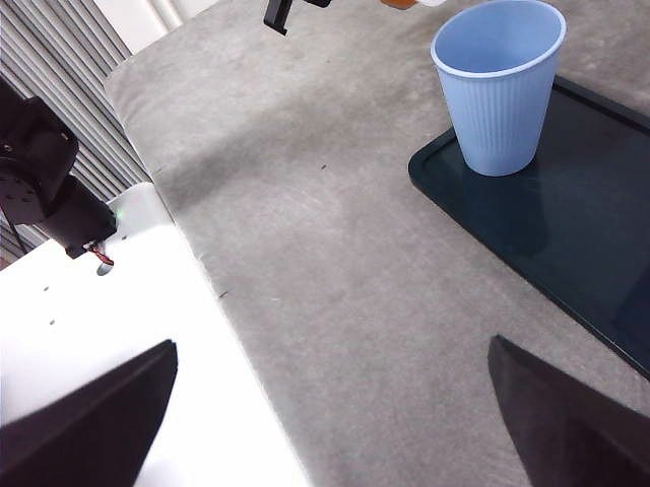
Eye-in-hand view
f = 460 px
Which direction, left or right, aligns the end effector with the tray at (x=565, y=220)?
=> right
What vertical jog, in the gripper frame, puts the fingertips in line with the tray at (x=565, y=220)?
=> down by 3.3 centimeters
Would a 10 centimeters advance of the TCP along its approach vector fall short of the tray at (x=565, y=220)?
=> yes
